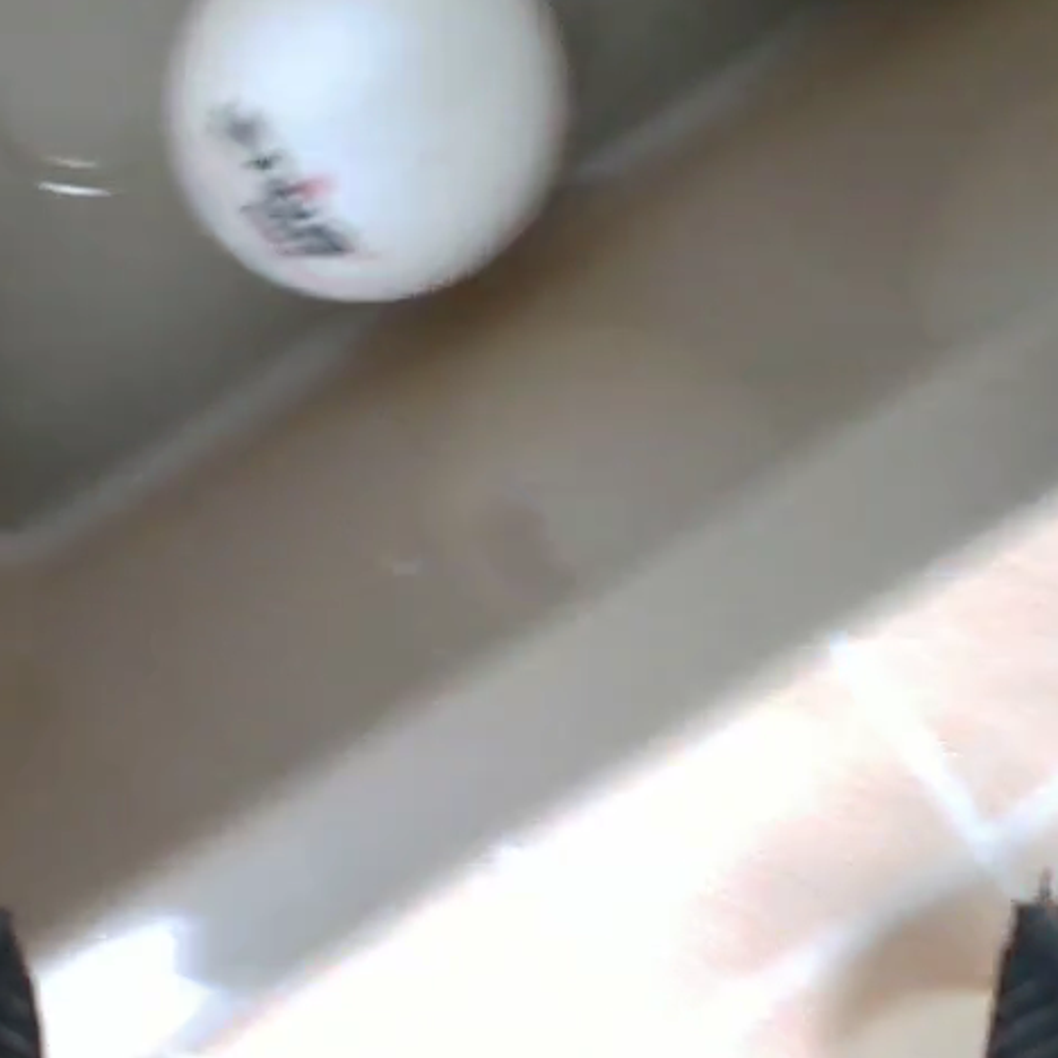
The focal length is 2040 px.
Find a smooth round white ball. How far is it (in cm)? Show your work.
Location: (371, 66)
Opposite edges: (168, 101), (566, 101)
Size in the image = 566 − 168 = 398 px
Actual size ≈ 4.1 cm
Depth = focal length × actual size ÷ size in the image = 2040 × 4.1 ÷ 398 = 21.0 cm
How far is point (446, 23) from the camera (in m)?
0.192
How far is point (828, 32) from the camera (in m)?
0.228
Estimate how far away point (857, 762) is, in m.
0.245
